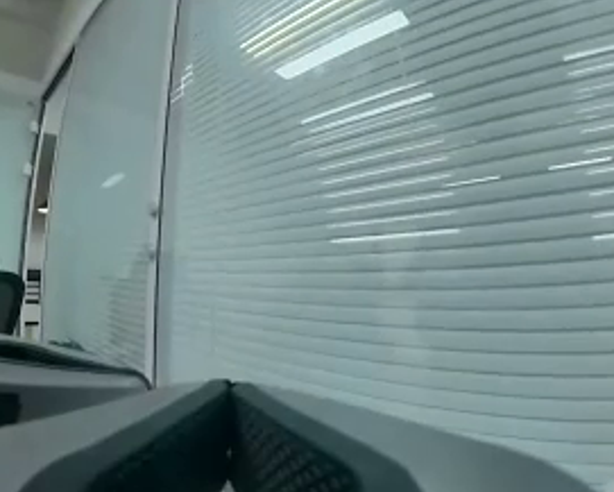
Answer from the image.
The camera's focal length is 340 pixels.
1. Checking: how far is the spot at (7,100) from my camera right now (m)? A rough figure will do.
Its depth is about 1.85 metres.
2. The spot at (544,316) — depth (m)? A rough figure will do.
Somewhere near 0.33 metres.
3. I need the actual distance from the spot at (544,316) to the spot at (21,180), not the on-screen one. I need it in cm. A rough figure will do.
Around 294 centimetres, point to point.
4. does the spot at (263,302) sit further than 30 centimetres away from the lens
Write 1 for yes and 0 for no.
1
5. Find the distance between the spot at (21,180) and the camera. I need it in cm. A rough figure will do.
The depth is 197 centimetres.
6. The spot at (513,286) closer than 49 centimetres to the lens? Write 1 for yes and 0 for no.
1
